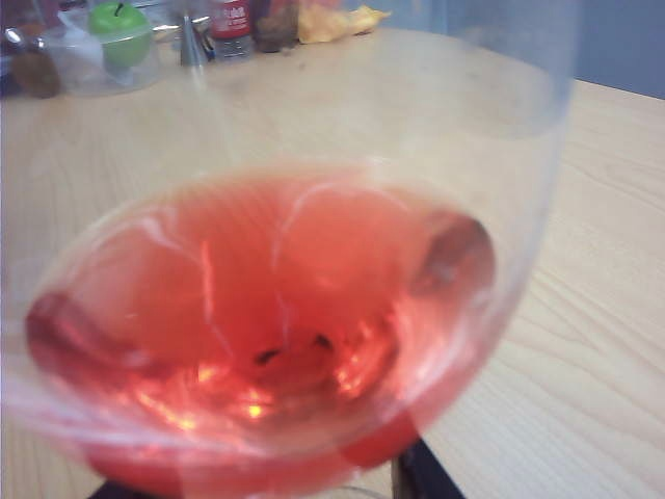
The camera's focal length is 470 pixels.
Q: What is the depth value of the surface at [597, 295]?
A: around 260mm
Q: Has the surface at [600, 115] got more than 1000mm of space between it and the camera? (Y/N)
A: N
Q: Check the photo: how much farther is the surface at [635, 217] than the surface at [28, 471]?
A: around 123mm
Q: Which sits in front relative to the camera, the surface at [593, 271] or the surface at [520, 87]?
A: the surface at [593, 271]
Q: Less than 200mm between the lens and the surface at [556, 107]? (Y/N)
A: N
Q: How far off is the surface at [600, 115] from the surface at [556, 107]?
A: around 52mm
